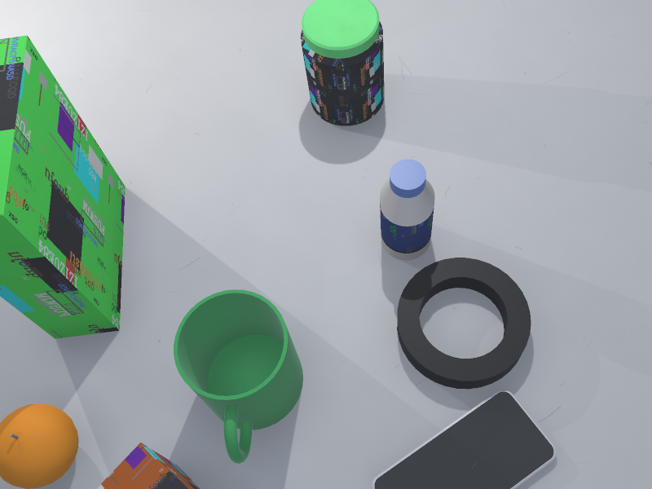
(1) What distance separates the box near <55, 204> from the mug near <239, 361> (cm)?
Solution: 20.7
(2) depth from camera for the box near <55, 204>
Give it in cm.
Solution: 54.4
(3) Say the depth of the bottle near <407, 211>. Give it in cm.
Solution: 58.4
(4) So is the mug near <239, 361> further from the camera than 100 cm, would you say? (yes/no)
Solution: No.
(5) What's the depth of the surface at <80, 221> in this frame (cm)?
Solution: 58.9
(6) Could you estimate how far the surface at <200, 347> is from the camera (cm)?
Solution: 58.6
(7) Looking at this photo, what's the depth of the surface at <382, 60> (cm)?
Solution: 68.6
